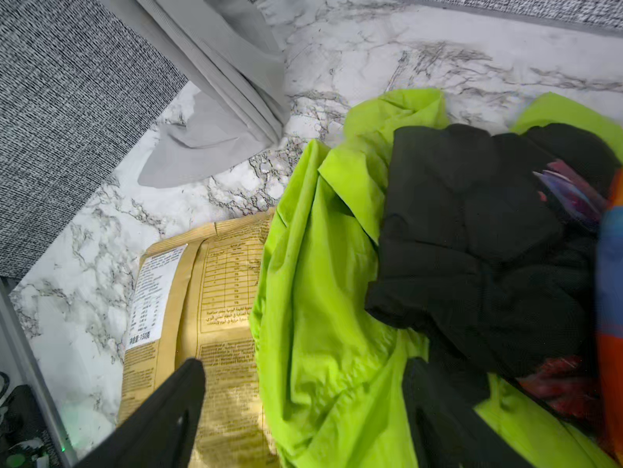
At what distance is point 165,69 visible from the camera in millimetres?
488

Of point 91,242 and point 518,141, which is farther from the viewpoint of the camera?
point 91,242

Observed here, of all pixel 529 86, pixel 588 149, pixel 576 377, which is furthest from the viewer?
pixel 529 86

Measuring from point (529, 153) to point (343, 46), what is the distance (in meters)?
0.308

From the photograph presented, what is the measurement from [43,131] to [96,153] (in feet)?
0.252

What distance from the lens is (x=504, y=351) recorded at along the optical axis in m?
0.159

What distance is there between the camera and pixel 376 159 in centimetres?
21.4

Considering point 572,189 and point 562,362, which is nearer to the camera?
point 562,362

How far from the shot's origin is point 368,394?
173mm

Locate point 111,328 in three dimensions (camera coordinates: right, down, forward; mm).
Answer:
(-260, 114, 336)

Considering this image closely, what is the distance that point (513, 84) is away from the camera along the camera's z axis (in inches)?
11.89

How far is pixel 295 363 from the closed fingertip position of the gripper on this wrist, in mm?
73

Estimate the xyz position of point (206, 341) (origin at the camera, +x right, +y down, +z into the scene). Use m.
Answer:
(-0.092, 0.087, 0.228)

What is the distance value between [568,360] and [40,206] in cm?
69.0

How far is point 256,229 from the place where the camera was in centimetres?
26.9

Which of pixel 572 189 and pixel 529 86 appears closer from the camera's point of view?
pixel 572 189

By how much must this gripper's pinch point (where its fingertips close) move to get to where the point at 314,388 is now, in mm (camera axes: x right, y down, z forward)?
(5, 42, 70)

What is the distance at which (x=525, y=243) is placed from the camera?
0.597 feet

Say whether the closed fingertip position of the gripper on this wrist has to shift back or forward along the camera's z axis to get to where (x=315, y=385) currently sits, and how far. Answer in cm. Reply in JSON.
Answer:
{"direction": "forward", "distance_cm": 7.1}

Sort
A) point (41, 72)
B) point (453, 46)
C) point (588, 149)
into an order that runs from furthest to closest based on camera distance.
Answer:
1. point (41, 72)
2. point (453, 46)
3. point (588, 149)

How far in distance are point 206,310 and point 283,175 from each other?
0.184m

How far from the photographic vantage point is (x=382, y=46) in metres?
0.371

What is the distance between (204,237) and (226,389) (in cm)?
15.3

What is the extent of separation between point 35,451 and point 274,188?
1.278 feet

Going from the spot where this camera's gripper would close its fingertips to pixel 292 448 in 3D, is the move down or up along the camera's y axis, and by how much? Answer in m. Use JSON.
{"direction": "down", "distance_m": 0.069}

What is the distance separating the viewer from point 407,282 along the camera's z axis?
0.549 feet

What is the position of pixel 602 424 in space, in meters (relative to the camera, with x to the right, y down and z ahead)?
(0.163, 0.099, 0.154)
